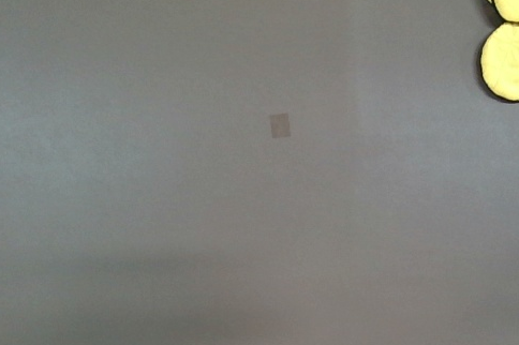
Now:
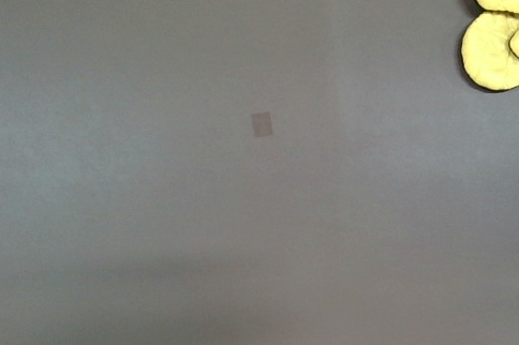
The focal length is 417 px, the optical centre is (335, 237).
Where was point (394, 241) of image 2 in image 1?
[406, 246]
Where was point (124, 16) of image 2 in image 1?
[148, 13]
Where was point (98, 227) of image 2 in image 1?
[111, 222]
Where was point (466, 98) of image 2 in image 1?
[484, 107]
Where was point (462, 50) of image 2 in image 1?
[482, 60]
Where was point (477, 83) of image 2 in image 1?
[495, 92]
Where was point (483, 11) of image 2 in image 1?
[503, 22]
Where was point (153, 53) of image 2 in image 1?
[175, 50]
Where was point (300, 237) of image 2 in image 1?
[314, 239]
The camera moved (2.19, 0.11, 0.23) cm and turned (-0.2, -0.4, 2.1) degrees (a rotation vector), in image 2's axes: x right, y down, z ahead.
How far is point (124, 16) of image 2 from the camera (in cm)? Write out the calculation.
Same point in image 1: (148, 13)
Lens distortion: small
Corrected for the turn = (148, 13) rotated by (0.2, 0.4, -2.1) degrees = (143, 19)
Disparity in x = 143 - 124 = 19 px
Pixels from centre = 143 - 335 = -192 px
Depth = (focal length * move right - pixels from centre * move ahead) / disparity = (417 * 2.19 - (-192) * 0.23) / 19 = (913.23 - (-44.16)) / 19 = 957.39 / 19 = 50.4 cm
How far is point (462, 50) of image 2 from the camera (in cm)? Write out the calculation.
Same point in image 1: (482, 60)
Lens distortion: small
Corrected for the turn = (482, 60) rotated by (0.2, 0.4, -2.1) degrees = (479, 52)
Disparity in x = 479 - 462 = 17 px
Pixels from centre = 479 - 335 = 144 px
Depth = (focal length * move right - pixels from centre * move ahead) / disparity = (417 * 2.19 - 144 * 0.23) / 17 = (913.23 - 33.12) / 17 = 880.11 / 17 = 51.8 cm
